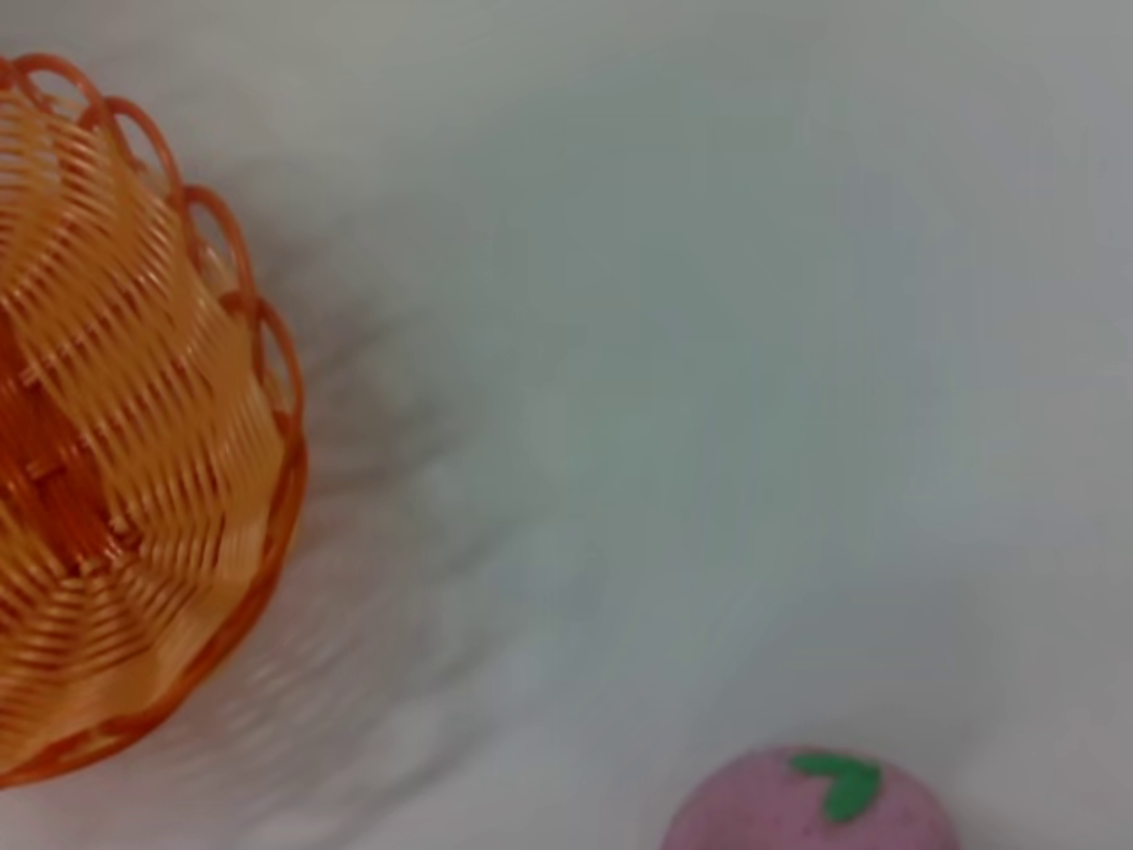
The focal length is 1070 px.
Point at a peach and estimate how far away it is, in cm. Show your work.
Position in the image: (815, 813)
Edges: (687, 798), (935, 798)
Apparent size = 935 − 687 = 248 px
Physical size ≈ 4.8 cm
Depth = focal length × physical size / apparent size = 1070 × 4.8 / 248 = 20.7 cm
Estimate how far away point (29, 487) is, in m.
0.238
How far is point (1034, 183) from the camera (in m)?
0.267
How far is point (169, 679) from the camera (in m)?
0.194
